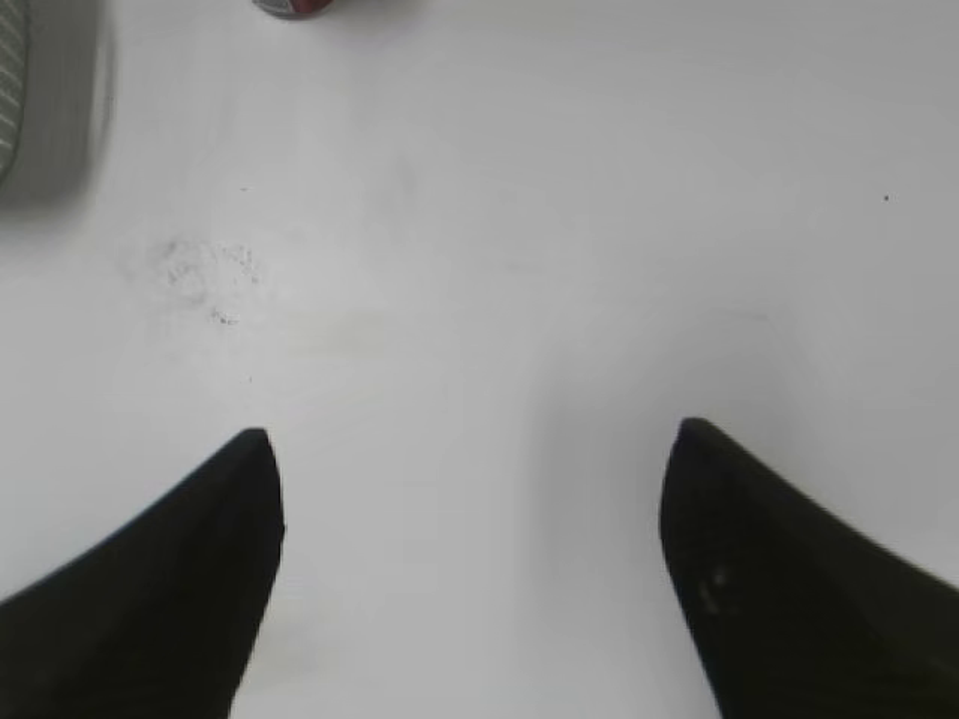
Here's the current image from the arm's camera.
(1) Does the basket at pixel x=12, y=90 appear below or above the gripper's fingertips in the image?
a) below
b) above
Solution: b
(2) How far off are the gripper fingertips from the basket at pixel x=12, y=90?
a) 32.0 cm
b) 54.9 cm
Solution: a
